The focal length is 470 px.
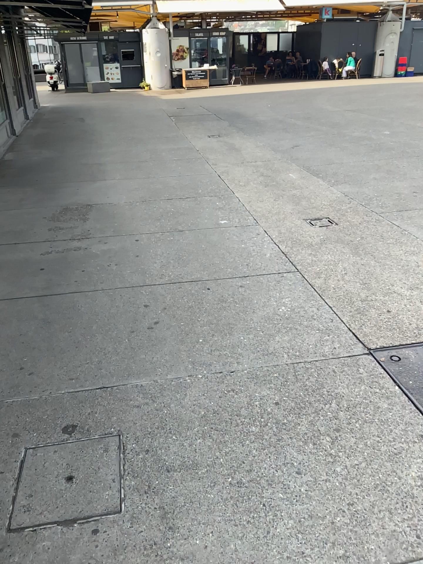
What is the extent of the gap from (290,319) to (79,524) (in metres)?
1.74

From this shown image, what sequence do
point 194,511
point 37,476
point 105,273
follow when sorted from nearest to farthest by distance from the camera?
point 194,511 < point 37,476 < point 105,273

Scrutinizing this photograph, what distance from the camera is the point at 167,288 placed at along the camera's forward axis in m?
3.41

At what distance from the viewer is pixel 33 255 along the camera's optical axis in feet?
13.3

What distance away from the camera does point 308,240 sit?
14.0 feet

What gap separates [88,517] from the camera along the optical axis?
67.6 inches

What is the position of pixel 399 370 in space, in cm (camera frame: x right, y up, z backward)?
(99, -49, -246)

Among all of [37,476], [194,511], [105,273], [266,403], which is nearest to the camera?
[194,511]

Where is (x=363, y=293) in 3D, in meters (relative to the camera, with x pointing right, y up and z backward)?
(1.08, -0.12, -3.31)

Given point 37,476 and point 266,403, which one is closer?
point 37,476

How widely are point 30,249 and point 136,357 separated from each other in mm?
2079

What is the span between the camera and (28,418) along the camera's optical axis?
2.19m

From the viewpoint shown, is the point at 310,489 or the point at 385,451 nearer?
the point at 310,489

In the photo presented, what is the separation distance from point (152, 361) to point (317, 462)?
106cm

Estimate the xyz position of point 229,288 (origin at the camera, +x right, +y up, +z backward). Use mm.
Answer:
(134, -93, -3402)

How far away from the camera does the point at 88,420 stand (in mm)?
2168

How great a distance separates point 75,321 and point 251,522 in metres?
1.76

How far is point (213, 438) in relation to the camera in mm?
2061

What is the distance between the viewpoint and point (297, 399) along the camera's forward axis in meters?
2.29

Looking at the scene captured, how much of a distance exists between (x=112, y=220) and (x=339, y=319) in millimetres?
2751

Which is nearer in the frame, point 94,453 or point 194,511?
point 194,511

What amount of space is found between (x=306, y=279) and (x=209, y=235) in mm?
1204

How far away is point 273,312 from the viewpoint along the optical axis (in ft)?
10.1
